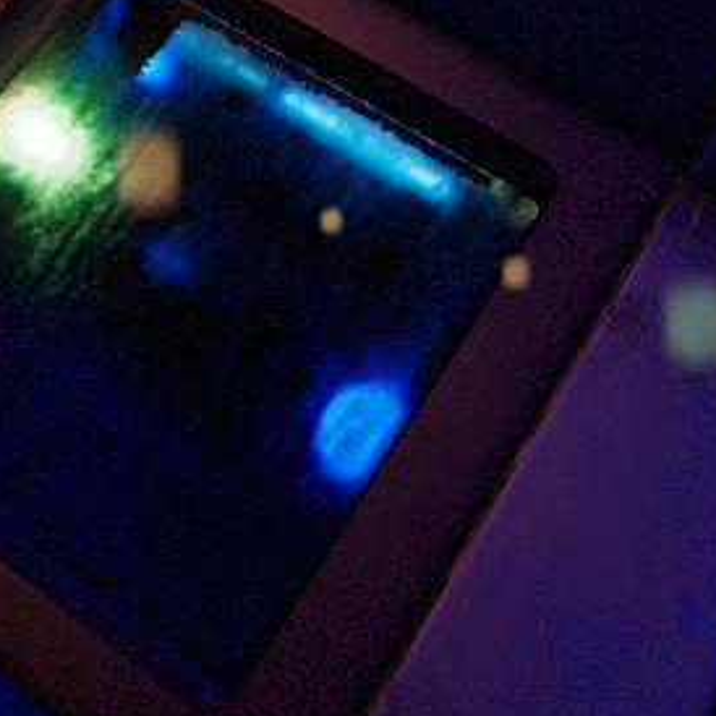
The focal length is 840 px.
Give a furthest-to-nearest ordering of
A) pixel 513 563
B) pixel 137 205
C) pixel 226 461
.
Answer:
pixel 137 205 → pixel 226 461 → pixel 513 563

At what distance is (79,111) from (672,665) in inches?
62.4

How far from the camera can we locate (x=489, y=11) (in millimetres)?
1511

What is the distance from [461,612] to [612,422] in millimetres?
375

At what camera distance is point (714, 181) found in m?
1.37

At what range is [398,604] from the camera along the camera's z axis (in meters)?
1.44

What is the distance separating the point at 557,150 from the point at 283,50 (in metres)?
0.67

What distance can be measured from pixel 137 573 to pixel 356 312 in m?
0.64

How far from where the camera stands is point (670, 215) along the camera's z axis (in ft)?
4.58

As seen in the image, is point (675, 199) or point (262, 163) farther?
point (262, 163)

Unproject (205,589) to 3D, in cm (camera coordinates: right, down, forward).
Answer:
(-28, 41, 165)

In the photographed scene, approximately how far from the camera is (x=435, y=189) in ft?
5.75

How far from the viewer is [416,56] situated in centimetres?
162

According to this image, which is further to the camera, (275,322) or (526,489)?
(275,322)

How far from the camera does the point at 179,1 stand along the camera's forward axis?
74.2 inches

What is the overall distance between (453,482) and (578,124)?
0.72 m

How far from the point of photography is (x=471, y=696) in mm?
1295

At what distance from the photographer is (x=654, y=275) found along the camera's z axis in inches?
54.3

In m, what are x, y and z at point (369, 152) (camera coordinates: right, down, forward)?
(0.03, -0.45, 1.78)

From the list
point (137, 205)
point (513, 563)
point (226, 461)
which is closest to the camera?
point (513, 563)

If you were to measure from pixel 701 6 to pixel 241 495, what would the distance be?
1202 mm

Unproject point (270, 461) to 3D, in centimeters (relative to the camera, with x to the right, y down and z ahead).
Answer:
(-16, 19, 168)

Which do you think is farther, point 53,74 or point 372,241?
point 53,74
